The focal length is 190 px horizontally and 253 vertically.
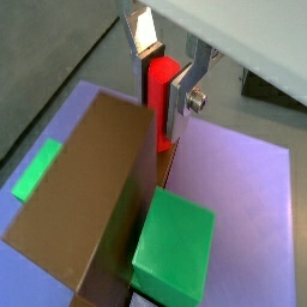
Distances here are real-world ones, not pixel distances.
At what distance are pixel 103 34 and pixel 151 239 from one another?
0.39 m

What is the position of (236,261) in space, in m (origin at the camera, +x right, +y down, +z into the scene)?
(0.060, 0.055, 0.129)

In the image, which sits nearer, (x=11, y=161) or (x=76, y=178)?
(x=76, y=178)

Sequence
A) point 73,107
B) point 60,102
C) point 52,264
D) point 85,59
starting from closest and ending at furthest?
1. point 52,264
2. point 73,107
3. point 60,102
4. point 85,59

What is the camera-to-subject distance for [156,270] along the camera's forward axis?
0.08 meters

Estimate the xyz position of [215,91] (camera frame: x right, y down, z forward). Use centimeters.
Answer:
(10.3, -7.4, 29.4)

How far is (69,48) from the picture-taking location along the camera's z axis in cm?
32.0

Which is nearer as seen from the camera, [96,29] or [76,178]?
[76,178]

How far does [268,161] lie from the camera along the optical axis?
0.17 meters

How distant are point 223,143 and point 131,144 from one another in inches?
5.06

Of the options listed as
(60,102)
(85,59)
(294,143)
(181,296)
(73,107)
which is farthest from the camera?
(85,59)

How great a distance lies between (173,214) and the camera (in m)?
0.09

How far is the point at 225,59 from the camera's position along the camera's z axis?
1.095ft

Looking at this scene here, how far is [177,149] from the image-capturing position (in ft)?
0.57

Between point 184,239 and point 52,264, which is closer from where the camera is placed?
point 52,264

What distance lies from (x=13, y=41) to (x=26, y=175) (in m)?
0.24

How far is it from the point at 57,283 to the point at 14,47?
26.1 centimetres

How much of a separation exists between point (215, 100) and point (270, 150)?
0.419ft

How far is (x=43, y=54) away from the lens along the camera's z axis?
290 millimetres

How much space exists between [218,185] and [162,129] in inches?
2.34

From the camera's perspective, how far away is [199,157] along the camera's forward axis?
6.70 inches

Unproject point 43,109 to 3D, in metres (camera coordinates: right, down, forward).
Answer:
(-0.163, -0.052, 0.287)

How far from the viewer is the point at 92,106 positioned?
3.34 inches
